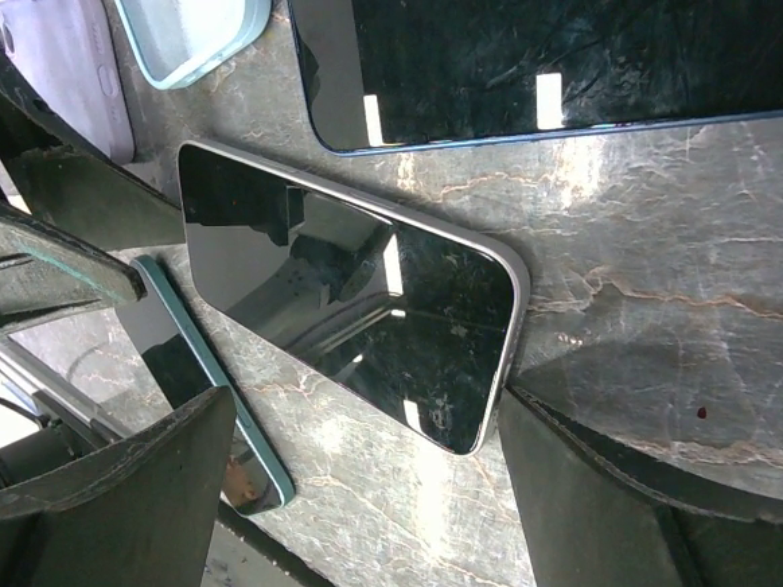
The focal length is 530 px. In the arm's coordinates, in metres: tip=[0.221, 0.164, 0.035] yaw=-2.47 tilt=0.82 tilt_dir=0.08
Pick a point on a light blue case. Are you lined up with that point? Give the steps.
Light blue case: pixel (180, 39)
Spot straight below the gripper: (413, 368)
Offset right in the picture ≈ -0.108 m
Offset up in the picture ≈ 0.095 m
Picture right, in the arm's axes = (cos(yaw), sin(yaw)) = (cos(-2.47), sin(-2.47)) = (-0.783, -0.622)
Picture up, in the arm's axes = (-sin(yaw), cos(yaw)) = (0.622, -0.783)
Move = offset right · picture right + offset up · picture up = -0.108 · (-0.783, -0.622) + 0.095 · (0.622, -0.783) = (0.144, -0.007) m
Goal = tip + move = (0.221, 0.164) + (0.144, -0.007) = (0.365, 0.157) m
Distance to move = √(0.144² + (-0.007)²) = 0.144 m
Lined up (within 0.02 m)? 0.144 ≥ 0.02, so no
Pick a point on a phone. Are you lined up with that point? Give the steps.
Phone: pixel (159, 326)
Spot straight below the gripper: (413, 368)
Offset right in the picture ≈ -0.162 m
Offset up in the picture ≈ -0.035 m, ignoring height (the point only appears above the landing spot because of the viewpoint)
Picture right, in the arm's axes = (cos(yaw), sin(yaw)) = (cos(-2.47), sin(-2.47)) = (-0.783, -0.622)
Picture up, in the arm's axes = (-sin(yaw), cos(yaw)) = (0.622, -0.783)
Move = offset right · picture right + offset up · picture up = -0.162 · (-0.783, -0.622) + (-0.035) · (0.622, -0.783) = (0.105, 0.128) m
Goal = tip + move = (0.221, 0.164) + (0.105, 0.128) = (0.326, 0.292) m
Distance to move = √(0.105² + 0.128²) = 0.166 m
Lined up (within 0.02 m)? 0.166 ≥ 0.02, so no
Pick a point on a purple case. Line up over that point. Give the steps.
Purple case: pixel (58, 43)
Spot straight below the gripper: (413, 368)
Offset right in the picture ≈ -0.218 m
Offset up in the picture ≈ 0.098 m
Picture right, in the arm's axes = (cos(yaw), sin(yaw)) = (cos(-2.47), sin(-2.47)) = (-0.783, -0.622)
Picture up, in the arm's axes = (-sin(yaw), cos(yaw)) = (0.622, -0.783)
Move = offset right · picture right + offset up · picture up = -0.218 · (-0.783, -0.622) + 0.098 · (0.622, -0.783) = (0.232, 0.059) m
Goal = tip + move = (0.221, 0.164) + (0.232, 0.059) = (0.453, 0.223) m
Distance to move = √(0.232² + 0.059²) = 0.239 m
Lined up already (within 0.02 m)? 0.239 ≥ 0.02, so no
